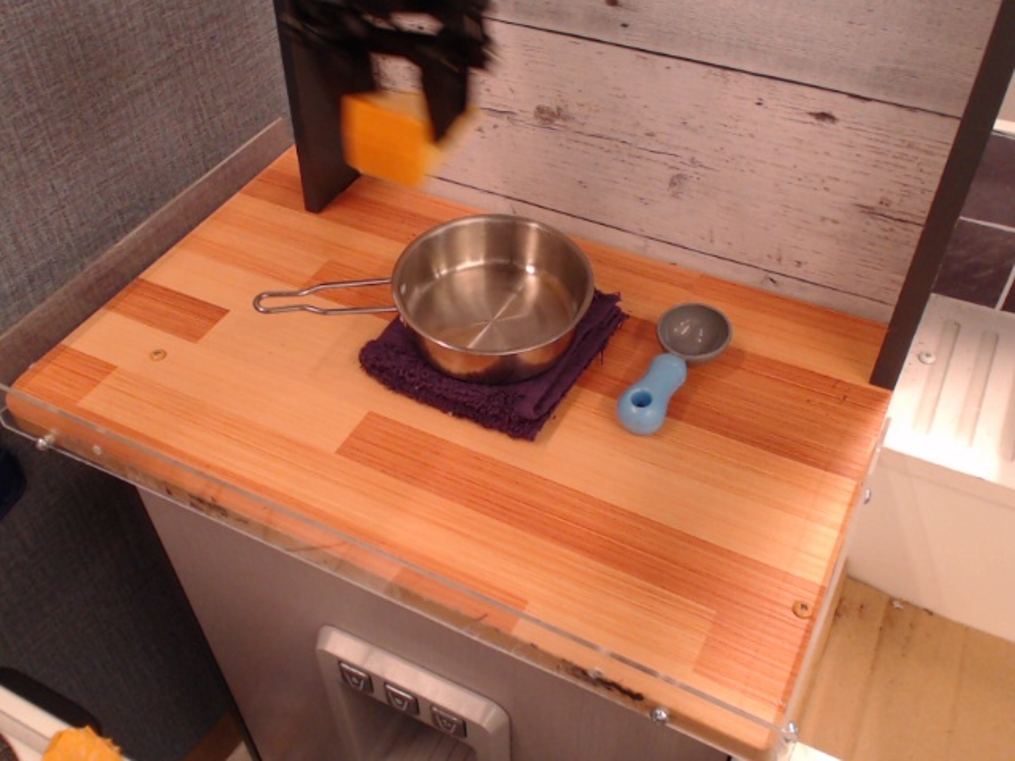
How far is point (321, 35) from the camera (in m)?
0.421
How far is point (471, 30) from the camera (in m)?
0.395
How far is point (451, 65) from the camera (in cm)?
40.6
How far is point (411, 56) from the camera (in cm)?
41.7
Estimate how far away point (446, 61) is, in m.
0.401
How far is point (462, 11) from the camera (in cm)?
38.6
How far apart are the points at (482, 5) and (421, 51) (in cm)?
3.4
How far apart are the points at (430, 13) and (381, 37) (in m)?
0.035
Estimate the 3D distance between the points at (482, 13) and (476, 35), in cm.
1.1
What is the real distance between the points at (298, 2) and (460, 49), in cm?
8.3
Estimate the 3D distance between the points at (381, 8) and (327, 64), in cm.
4.5
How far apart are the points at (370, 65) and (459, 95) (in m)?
0.049
